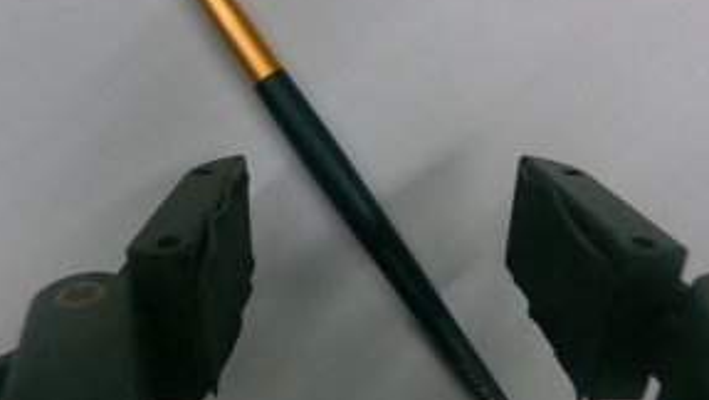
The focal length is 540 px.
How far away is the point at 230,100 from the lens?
112mm

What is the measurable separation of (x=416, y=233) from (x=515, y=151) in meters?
0.028

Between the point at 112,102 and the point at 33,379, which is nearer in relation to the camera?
the point at 33,379

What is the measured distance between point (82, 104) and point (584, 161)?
10.8 cm

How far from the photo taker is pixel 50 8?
0.107 metres

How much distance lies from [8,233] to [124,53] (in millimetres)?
44

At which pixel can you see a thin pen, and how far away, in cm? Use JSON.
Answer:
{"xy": [317, 151], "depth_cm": 11.1}

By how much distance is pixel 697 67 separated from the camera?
12.2 cm

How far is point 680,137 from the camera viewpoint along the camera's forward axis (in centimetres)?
12.2

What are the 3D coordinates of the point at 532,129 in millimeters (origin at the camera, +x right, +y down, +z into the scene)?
(39, -15, 119)

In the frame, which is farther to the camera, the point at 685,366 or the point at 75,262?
the point at 75,262

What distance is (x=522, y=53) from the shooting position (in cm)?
11.8

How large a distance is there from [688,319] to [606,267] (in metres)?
0.012

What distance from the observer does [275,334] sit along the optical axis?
0.114m

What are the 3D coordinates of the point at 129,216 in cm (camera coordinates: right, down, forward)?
(-4.7, 0.3, 11.0)

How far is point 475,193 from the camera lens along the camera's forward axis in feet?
0.387

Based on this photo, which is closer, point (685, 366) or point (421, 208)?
point (685, 366)

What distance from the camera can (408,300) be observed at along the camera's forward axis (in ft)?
0.379
